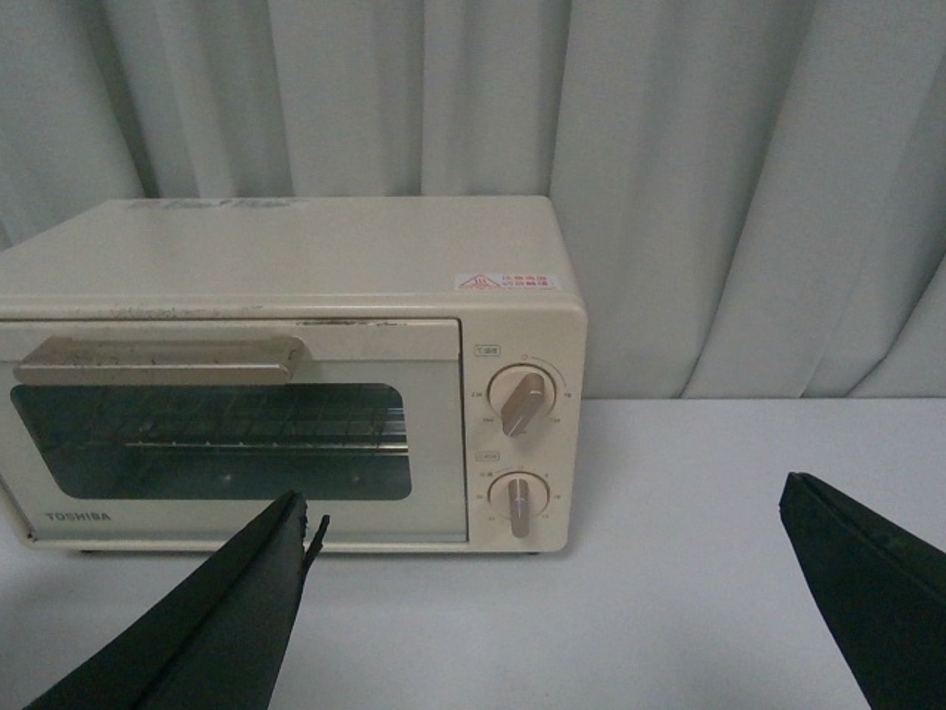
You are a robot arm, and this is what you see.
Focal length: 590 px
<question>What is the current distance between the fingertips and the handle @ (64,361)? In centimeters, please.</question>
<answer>27.3</answer>
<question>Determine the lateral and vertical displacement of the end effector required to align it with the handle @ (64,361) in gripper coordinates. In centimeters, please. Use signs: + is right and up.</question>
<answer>[-20.5, -7.0]</answer>
